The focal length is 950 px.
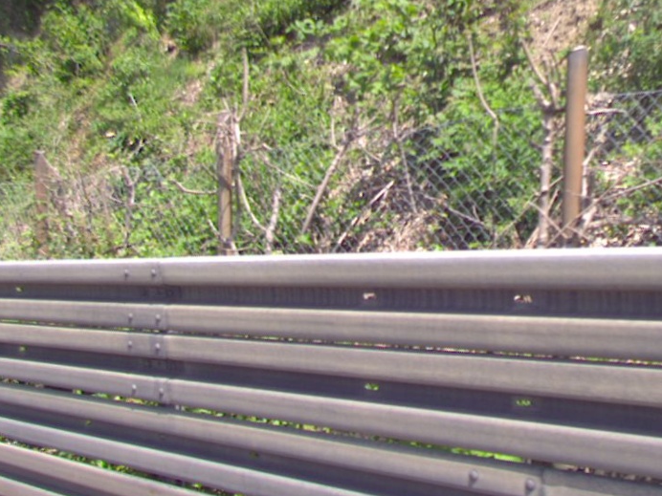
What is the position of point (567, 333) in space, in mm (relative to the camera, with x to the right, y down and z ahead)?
(683, 239, 2681)

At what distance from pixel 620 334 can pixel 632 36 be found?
10.8 feet

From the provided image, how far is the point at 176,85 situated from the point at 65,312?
390 inches

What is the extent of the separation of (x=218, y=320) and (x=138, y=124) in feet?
26.0

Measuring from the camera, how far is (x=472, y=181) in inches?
262

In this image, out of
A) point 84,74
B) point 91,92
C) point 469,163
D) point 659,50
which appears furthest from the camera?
point 84,74

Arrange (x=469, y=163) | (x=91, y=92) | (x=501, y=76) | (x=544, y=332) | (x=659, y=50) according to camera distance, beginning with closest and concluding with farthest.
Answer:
(x=544, y=332) < (x=659, y=50) < (x=469, y=163) < (x=501, y=76) < (x=91, y=92)

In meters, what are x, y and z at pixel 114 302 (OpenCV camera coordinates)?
(-0.97, 0.24, 4.46)

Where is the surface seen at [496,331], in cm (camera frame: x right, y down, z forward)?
(51, 25, 286)

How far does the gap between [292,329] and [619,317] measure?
1.37 meters

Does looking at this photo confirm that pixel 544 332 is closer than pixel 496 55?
Yes

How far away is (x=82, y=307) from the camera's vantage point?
461 cm

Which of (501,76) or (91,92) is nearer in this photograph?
(501,76)

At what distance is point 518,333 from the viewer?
2.82m

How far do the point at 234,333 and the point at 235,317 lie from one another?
94 millimetres

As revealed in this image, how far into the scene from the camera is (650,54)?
5.66m

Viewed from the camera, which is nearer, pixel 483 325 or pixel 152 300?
pixel 483 325

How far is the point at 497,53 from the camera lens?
789 centimetres

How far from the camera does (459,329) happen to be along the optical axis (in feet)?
9.66

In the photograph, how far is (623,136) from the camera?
6.59m

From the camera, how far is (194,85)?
13.6m

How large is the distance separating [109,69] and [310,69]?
5476 mm

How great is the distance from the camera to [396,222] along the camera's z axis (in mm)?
6920
